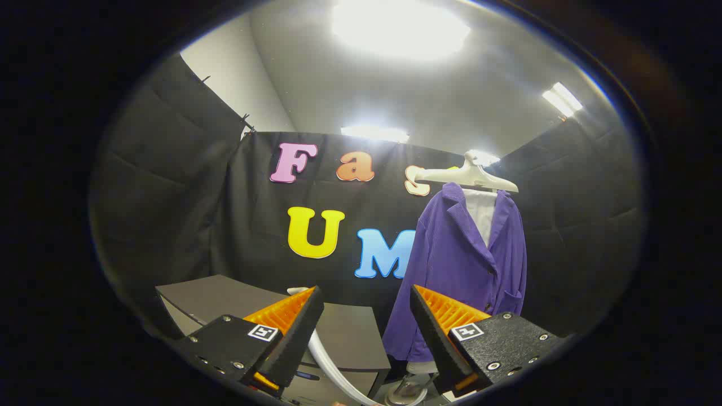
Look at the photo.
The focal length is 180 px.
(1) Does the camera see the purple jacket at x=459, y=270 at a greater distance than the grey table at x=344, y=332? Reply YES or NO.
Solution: YES
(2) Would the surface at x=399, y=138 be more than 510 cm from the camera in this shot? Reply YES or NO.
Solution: NO
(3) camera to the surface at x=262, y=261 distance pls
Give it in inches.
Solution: about 34 in
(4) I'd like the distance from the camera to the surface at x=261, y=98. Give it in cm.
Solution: about 147 cm
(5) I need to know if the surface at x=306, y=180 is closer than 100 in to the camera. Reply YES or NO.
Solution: YES
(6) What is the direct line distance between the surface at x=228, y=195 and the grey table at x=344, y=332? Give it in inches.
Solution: about 40 in
